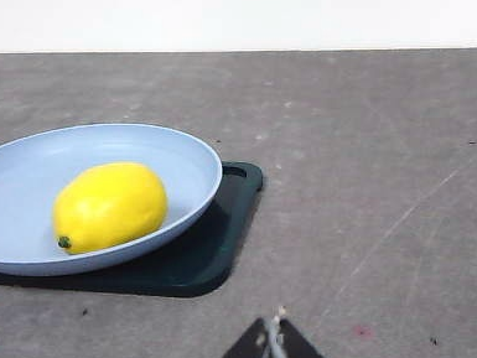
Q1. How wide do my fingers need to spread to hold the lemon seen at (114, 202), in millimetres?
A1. Approx. 68 mm

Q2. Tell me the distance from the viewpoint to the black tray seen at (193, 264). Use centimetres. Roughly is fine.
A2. Approx. 35 cm

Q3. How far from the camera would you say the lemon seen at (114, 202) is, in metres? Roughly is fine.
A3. Approx. 0.33 m

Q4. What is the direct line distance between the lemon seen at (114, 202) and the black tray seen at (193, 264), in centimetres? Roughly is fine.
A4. Approx. 6 cm

